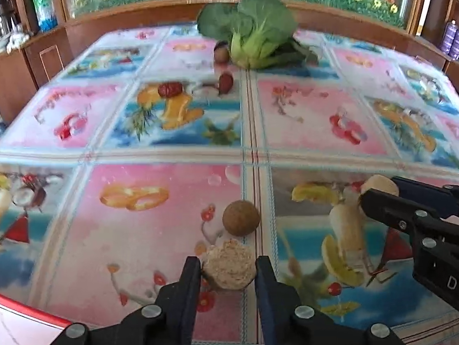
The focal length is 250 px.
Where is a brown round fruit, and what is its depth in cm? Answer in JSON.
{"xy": [240, 217], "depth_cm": 14.7}
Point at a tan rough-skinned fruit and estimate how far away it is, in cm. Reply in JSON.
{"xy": [228, 265], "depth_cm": 11.1}
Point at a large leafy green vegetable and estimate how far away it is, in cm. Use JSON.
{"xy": [254, 30], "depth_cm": 26.0}
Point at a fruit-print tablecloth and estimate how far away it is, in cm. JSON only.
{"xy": [310, 127], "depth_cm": 22.6}
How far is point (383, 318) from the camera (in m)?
0.122
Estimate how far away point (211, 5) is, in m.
0.247
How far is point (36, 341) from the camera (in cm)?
9.9
